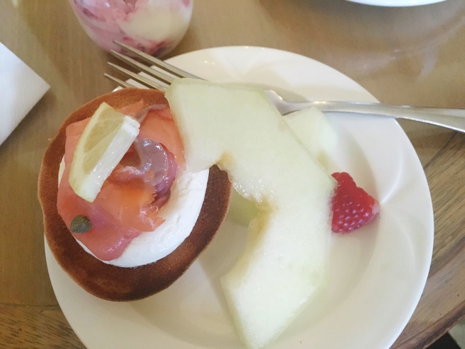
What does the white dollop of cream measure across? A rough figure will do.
6 cm
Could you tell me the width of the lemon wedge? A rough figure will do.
2 cm
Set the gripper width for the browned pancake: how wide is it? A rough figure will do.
9 cm
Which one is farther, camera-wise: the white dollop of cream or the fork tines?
the fork tines
